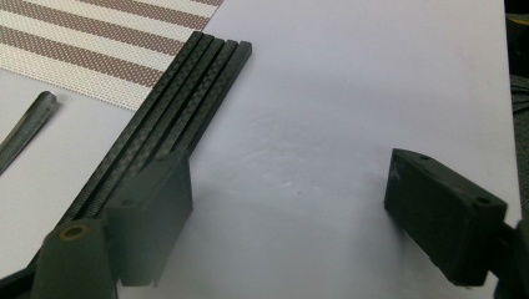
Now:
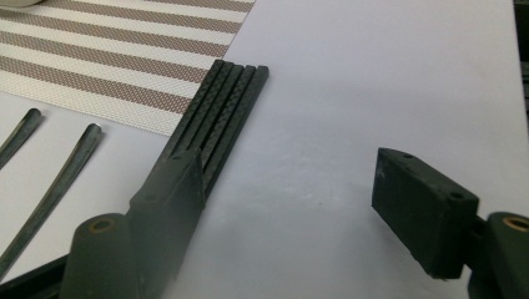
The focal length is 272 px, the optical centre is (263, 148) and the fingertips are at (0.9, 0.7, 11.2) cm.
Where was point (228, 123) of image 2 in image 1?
[204, 100]
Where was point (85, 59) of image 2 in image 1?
[43, 19]
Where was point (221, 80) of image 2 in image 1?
[198, 53]
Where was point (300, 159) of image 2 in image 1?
[281, 144]
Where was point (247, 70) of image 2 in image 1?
[228, 45]
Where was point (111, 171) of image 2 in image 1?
[66, 146]
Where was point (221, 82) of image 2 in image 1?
[198, 56]
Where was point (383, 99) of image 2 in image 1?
[373, 90]
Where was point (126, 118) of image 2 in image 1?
[87, 89]
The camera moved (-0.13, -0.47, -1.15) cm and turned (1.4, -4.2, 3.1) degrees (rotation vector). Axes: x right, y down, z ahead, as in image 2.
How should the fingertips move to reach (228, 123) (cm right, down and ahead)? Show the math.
In image 1: (204, 100)
Lens distortion: small
With the camera's turn undone = (204, 100) rotated by (-1.4, 4.2, -3.1) degrees = (222, 110)
Shift in y = 110 − 123 = -13 px
Pixels from centre = 110 − 148 = -38 px
Depth = (focal length × move down − pixels from centre × move ahead) / shift = (272 × (-0.47) − (-38) × (-1.15)) / (-13) = (-127.84 − 43.7) / (-13) = -171.54 / (-13) = 13.2 cm
Right of the camera = (x − centre x) × depth / focal length = (228 − 263) × 13.2 / 272 = -1.7 cm
Down from the camera = (y − centre y) × depth / focal length = (123 − 148) × 13.2 / 272 = -1.2 cm
Offset = (right, down, depth) − fingertips = (-1.7, -1.2, 13.2) − (0.9, 0.7, 11.2) = (-2.6, -1.9, 2.0) cm
Between the fingers? no
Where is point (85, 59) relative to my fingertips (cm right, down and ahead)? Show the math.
In image 1: (43, 19)
Lens distortion: small
With the camera's turn undone = (43, 19) rotated by (-1.4, 4.2, -3.1) degrees = (70, 44)
Shift in x = 70 − 85 = -15 px
Pixels from centre = 70 − 263 = -193 px
Depth = (focal length × move right − pixels from centre × move ahead) / shift = (272 × (-0.13) − (-193) × (-1.15)) / (-15) = (-35.36 − 221.95) / (-15) = -257.31 / (-15) = 17.2 cm
Right of the camera ≈ -11.4 cm
Down from the camera ≈ -5.7 cm
Offset = (right, down, depth) − fingertips = (-11.4, -5.7, 17.2) − (0.9, 0.7, 11.2) = (-12.3, -6.4, 6.0) cm
Between the fingers? no
